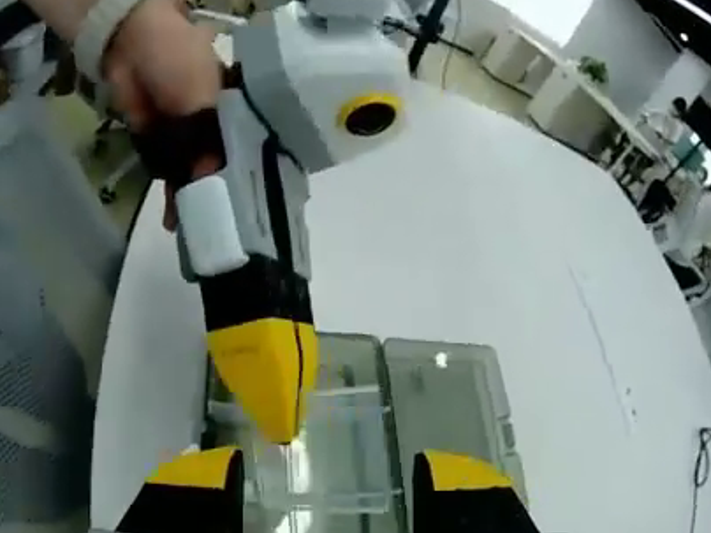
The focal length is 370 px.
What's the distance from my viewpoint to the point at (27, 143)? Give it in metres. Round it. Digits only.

0.16

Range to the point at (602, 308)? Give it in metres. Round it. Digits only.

0.48

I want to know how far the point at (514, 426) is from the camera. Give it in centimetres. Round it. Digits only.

30

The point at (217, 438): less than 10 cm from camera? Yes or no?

No

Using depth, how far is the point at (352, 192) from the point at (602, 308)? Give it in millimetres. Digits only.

415

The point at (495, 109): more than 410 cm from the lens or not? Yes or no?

No

